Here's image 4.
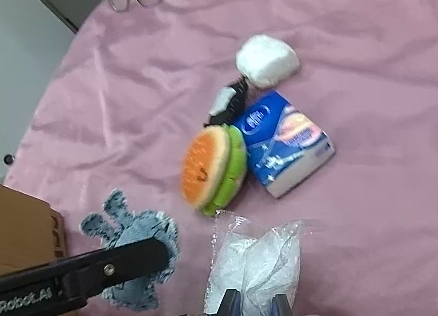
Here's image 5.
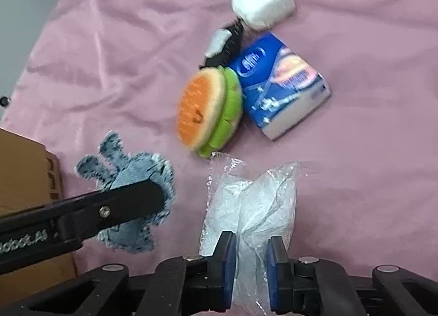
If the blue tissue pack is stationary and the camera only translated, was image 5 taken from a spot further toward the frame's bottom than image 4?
Yes
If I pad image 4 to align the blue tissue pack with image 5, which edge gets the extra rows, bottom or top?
Bottom
